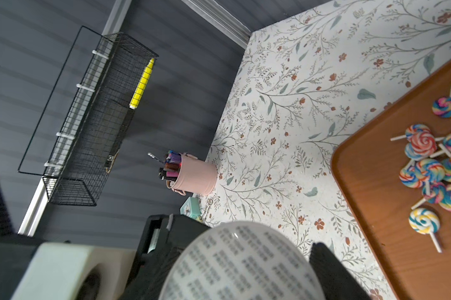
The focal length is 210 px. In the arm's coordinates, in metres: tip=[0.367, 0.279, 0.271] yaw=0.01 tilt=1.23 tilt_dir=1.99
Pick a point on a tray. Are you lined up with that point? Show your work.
Tray: at (445, 277)
Going straight down, the gripper lands at: (248, 256)
Error right in the image ≈ 0.022 m
Error up in the image ≈ -0.002 m
Image right, in the arm's axes = (cos(yaw), sin(yaw)) = (cos(0.01), sin(0.01)) = (1.000, 0.010)
Image up, in the arm's axes = (-sin(yaw), cos(yaw)) = (-0.010, 1.000)
Move = error right · image right + error up · image up = 0.022 · (1.000, 0.010) + (-0.002) · (-0.010, 1.000) = (0.022, -0.002) m
New position = tip + move = (0.367, 0.279) + (0.022, -0.002) = (0.389, 0.277) m
Length of the move = √(0.022² + (-0.002)²) = 0.022 m
Lined up (within 0.02 m)? 0.022 ≥ 0.02, so no
